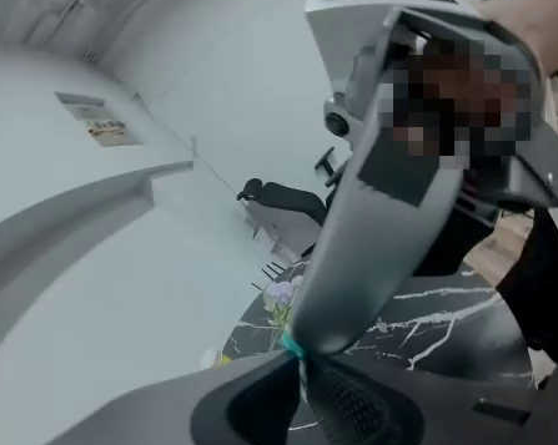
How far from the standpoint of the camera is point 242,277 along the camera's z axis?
1.215m

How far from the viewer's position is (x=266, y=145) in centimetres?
167.3

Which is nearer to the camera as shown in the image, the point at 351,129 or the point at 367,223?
the point at 367,223

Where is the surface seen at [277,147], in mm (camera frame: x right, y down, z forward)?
(-17, -674, 1685)

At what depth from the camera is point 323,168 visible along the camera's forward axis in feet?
5.782

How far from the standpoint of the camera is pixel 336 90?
0.393 ft

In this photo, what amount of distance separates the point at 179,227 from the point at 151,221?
18.0 cm

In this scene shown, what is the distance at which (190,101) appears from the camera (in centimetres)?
151.2

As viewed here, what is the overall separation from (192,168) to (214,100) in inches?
24.52

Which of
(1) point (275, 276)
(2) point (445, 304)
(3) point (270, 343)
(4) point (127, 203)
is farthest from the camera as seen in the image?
(1) point (275, 276)

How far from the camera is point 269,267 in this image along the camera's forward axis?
3.971ft

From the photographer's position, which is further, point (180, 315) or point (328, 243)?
point (180, 315)

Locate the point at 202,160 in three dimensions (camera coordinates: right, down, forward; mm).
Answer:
(-689, -578, 1683)

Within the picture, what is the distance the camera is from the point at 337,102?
120 millimetres

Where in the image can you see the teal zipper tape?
[293,348]

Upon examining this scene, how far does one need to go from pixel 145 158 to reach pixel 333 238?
1.269m

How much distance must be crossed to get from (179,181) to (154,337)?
1035mm

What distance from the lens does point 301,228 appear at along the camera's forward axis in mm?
1911
